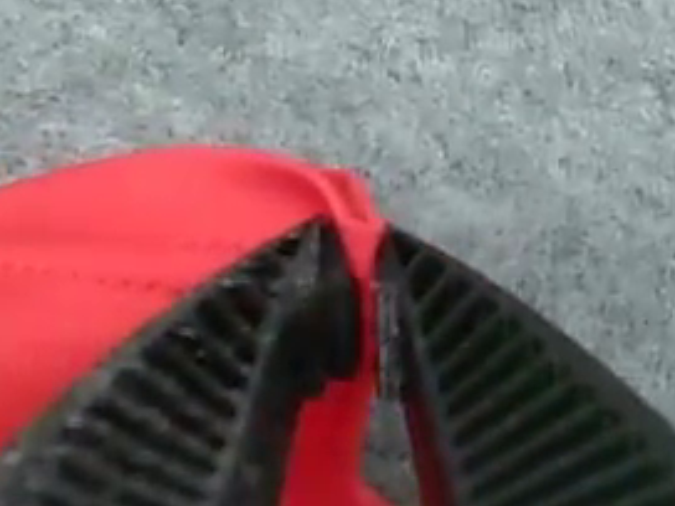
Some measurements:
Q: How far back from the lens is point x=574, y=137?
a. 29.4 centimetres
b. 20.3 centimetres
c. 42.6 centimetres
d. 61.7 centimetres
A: b
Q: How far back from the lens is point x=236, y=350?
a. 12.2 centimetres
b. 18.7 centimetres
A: a
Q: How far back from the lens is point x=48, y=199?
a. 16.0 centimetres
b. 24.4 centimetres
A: a
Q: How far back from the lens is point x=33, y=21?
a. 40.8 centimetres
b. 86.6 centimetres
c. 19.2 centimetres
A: c
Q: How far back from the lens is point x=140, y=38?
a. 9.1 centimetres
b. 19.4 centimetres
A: b
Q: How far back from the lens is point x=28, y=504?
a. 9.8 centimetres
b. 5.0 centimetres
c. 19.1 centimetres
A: a
